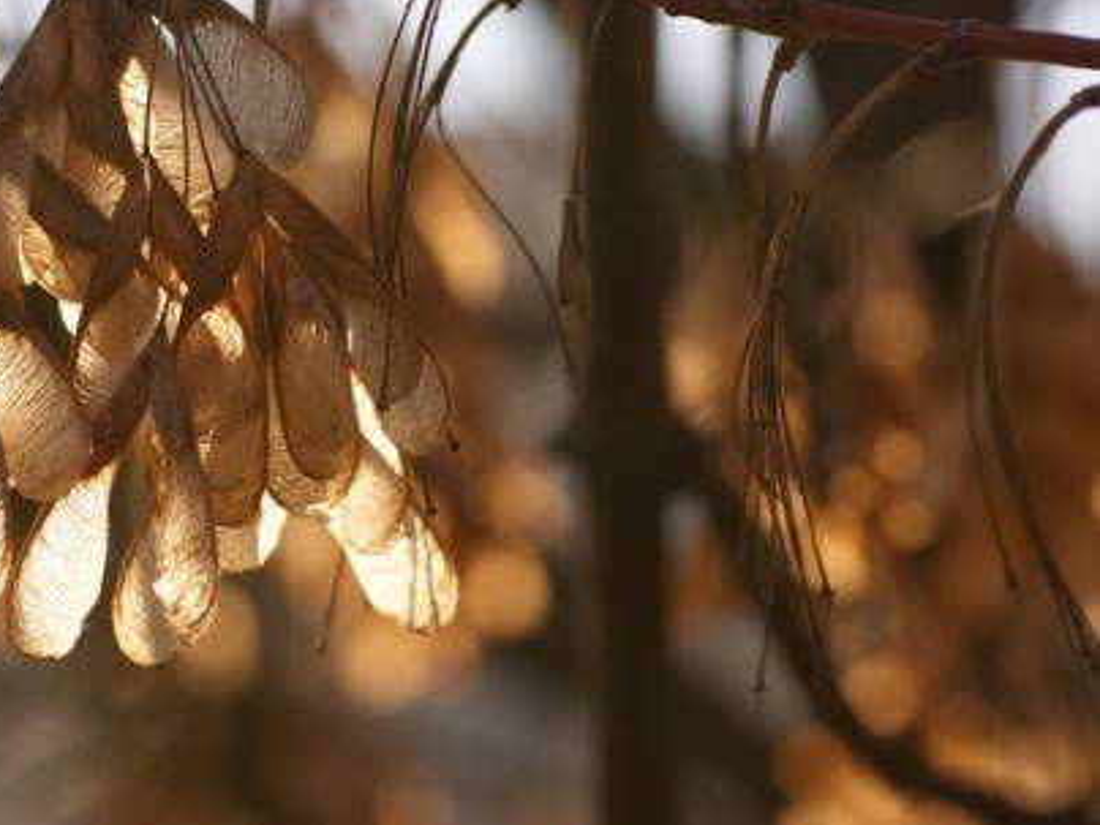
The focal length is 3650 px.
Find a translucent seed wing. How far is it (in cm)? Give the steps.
Location: (181, 507)
Opposite edges: (159, 344), (194, 641)
Size in the image = √((194 − 159)² + (641 − 344)²) = 299 px
Physical size ≈ 3.2 cm
Distance from the camera = focal length × physical size ÷ size in the image = 3650 × 3.2 ÷ 299 = 39.1 cm
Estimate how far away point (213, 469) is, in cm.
39.9
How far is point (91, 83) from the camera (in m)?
0.405
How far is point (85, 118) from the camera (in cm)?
40.3
